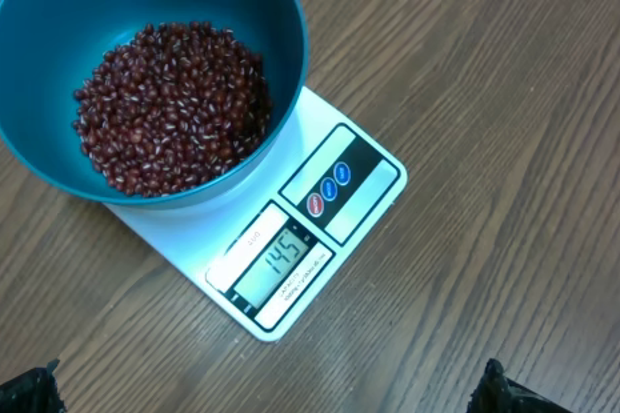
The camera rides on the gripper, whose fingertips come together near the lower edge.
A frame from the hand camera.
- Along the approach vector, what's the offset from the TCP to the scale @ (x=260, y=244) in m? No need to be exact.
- about 0.18 meters
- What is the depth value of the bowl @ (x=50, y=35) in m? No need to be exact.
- about 0.25 meters
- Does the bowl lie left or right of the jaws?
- left
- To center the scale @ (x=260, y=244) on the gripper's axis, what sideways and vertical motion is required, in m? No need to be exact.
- left 0.01 meters; down 0.05 meters
